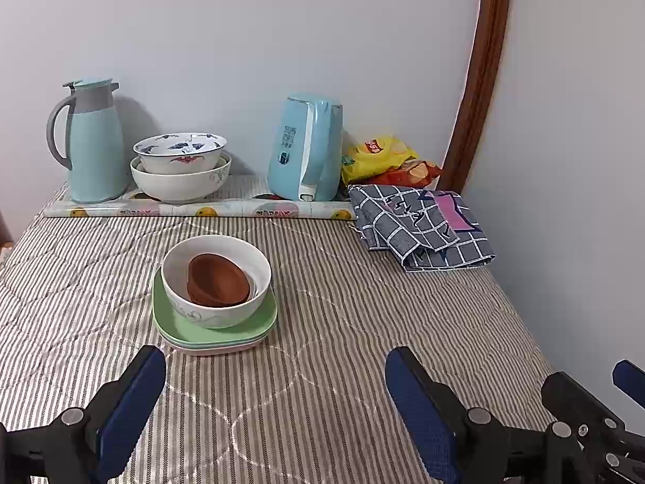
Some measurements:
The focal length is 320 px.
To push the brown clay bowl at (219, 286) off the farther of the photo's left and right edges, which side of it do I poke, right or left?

Left.

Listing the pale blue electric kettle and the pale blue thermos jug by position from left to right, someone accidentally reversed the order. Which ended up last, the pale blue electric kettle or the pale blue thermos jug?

The pale blue thermos jug.

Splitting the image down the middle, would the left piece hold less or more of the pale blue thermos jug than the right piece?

More.

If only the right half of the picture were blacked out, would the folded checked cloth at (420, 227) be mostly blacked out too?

Yes.

